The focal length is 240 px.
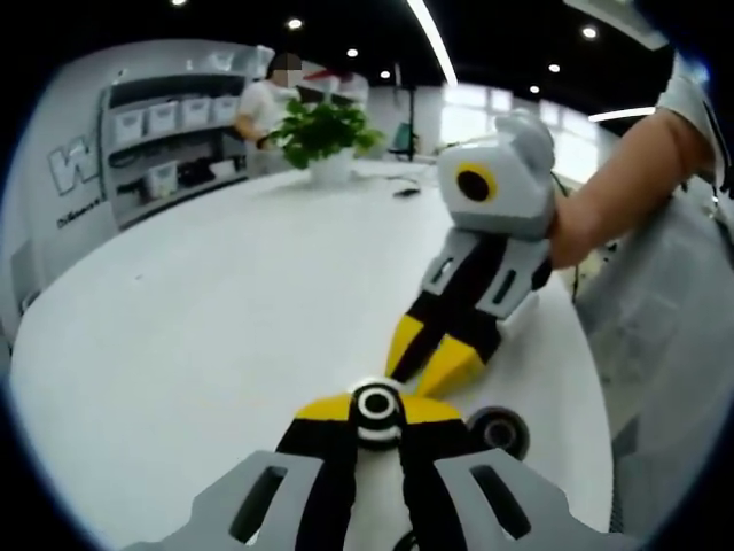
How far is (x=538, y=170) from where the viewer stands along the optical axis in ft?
0.38

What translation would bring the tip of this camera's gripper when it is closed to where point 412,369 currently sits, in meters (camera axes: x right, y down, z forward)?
(0.022, -0.001, 0.035)

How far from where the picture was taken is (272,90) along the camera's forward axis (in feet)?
3.52

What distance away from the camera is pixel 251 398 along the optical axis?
5.27 inches

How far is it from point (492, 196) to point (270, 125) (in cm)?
153.0

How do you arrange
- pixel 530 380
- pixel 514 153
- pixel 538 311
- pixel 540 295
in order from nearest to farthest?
pixel 514 153
pixel 530 380
pixel 538 311
pixel 540 295

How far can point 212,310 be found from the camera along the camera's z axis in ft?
0.68

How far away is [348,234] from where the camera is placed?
37.6 cm

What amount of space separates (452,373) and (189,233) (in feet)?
1.81

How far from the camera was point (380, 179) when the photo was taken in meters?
0.87

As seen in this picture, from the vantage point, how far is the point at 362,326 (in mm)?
201

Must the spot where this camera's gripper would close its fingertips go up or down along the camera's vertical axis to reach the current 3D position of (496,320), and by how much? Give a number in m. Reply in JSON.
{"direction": "up", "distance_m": 0.037}

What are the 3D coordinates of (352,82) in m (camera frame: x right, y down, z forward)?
(-0.364, -3.601, 3.294)

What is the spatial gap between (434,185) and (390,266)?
65.7 cm

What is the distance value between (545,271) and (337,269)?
21.7 cm

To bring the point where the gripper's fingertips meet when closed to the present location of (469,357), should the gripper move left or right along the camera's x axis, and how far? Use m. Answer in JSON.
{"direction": "right", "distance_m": 0.048}

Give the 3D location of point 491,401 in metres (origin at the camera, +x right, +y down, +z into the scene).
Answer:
(0.080, 0.080, 0.136)

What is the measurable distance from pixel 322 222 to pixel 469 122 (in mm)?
5131

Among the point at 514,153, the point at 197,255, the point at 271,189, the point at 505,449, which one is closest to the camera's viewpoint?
the point at 505,449

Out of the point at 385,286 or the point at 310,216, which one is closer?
the point at 385,286

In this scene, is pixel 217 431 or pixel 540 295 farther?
pixel 540 295

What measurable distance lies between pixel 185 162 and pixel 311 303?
2.43 m

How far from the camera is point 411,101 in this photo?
1.67 metres

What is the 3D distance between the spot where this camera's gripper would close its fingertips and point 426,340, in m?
0.05

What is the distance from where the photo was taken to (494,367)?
0.16 metres

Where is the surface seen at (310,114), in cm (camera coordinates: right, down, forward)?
(-19.6, -52.4, 61.3)

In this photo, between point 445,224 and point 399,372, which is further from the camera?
point 445,224
